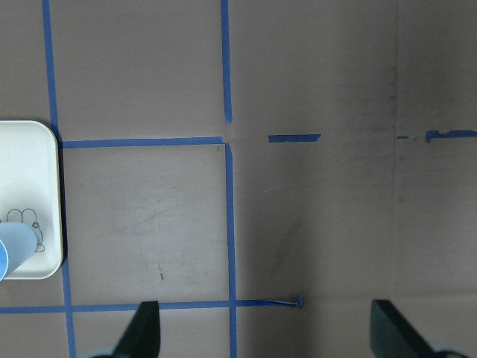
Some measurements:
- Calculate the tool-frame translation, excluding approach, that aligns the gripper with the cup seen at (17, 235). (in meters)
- left 0.303 meters / down 0.044 meters
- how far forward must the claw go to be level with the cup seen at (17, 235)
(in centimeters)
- around 28.5 centimeters
